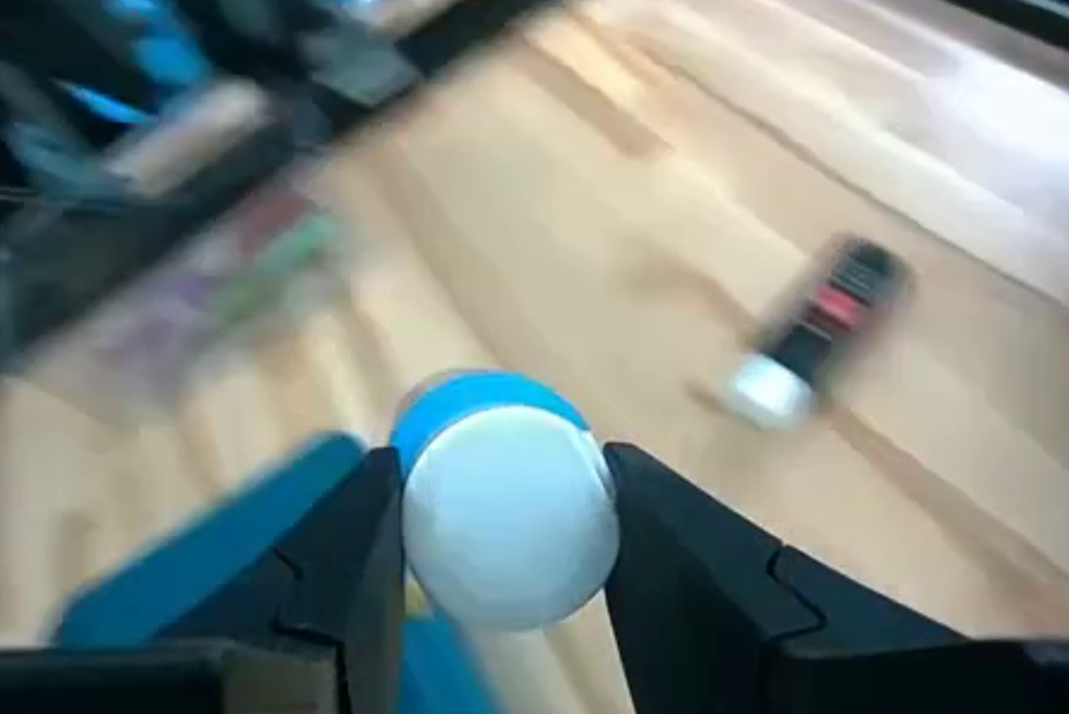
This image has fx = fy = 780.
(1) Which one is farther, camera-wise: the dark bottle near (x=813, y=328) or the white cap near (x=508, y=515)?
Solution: The dark bottle
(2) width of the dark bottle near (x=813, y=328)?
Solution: 3 centimetres
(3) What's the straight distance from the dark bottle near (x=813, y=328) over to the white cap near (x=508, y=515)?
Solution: 31 centimetres
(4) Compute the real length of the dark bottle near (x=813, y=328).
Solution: 10 centimetres
